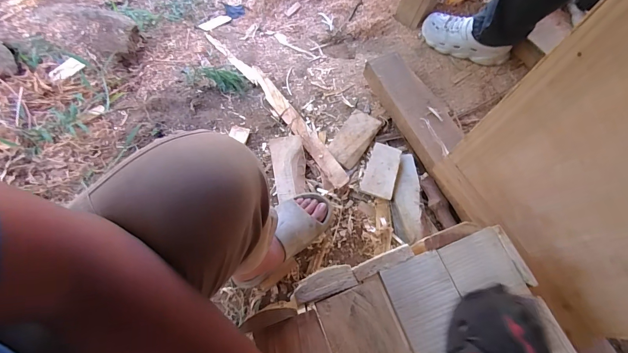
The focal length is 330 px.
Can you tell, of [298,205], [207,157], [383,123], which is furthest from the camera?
[383,123]

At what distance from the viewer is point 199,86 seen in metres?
1.065

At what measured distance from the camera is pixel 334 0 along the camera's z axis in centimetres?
134.0

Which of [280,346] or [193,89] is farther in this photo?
[193,89]

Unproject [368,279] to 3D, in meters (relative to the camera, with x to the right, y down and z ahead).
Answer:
(0.074, 0.141, 0.455)

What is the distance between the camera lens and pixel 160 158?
1.083ft

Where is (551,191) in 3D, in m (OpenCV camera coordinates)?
(0.410, 0.026, 0.584)

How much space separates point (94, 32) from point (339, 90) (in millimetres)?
845

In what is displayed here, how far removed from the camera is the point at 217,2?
150.3 centimetres

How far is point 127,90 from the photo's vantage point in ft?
3.405

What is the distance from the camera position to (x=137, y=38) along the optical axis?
1171mm

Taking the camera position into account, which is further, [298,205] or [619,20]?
[298,205]

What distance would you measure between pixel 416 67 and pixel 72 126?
3.437 feet

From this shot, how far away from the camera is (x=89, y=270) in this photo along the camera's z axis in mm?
250

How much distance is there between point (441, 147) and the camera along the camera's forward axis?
88.7 cm

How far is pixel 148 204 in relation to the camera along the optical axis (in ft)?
1.044

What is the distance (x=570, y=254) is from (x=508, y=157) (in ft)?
0.678

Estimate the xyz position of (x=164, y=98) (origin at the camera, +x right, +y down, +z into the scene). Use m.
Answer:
(-0.476, -0.249, 1.033)

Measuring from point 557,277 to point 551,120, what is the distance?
34.3cm

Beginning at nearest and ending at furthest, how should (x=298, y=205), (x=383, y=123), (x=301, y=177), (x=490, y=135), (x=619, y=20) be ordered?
(x=619, y=20) → (x=490, y=135) → (x=298, y=205) → (x=301, y=177) → (x=383, y=123)

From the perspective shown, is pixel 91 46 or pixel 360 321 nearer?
pixel 360 321

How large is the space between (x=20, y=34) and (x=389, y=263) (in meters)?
1.360

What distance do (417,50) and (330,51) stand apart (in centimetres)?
31.0
